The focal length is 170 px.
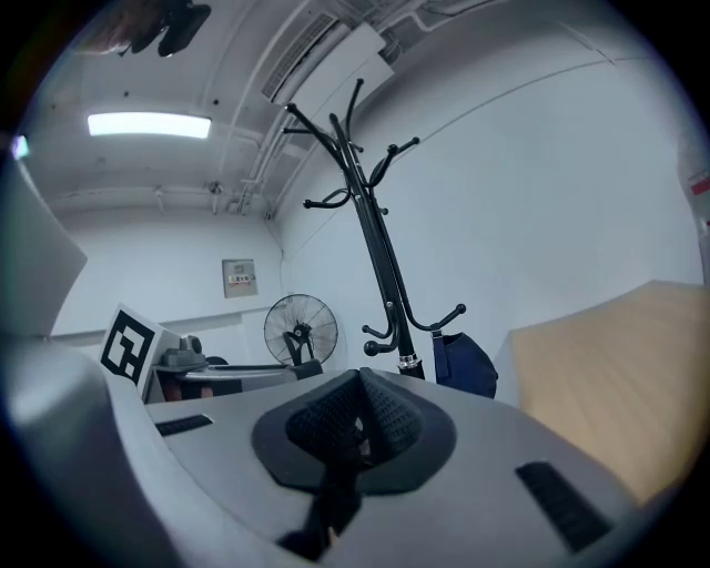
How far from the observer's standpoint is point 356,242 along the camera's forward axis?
1.649 meters

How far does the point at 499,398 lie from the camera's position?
2.732 feet

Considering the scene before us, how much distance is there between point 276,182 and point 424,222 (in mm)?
2360

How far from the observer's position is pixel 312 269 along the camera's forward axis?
2.202 m

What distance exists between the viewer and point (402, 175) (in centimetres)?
125.8

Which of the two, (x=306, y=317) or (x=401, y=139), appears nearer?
(x=401, y=139)

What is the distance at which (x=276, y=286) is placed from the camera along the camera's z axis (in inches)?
104.92

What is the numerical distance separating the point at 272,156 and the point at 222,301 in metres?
2.106

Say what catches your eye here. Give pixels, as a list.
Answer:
- thin dark strip [332, 494]
- dark blue bag [459, 364]

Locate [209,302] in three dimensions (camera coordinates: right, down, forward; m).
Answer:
(-2.072, 0.231, 1.889)

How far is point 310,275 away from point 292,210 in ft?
3.967

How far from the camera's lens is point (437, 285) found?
3.798ft

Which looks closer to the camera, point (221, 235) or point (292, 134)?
point (292, 134)

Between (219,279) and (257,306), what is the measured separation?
2.354 feet

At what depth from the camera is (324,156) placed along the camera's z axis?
6.278ft

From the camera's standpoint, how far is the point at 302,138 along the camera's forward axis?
1.858 metres

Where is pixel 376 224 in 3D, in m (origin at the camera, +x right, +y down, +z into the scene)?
(0.042, -0.138, 0.368)

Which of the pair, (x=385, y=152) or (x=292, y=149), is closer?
(x=385, y=152)
